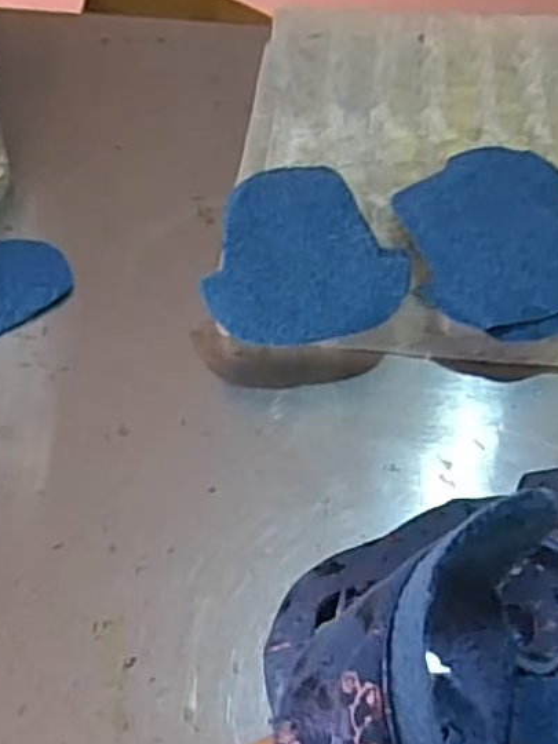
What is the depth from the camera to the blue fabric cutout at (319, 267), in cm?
53.6
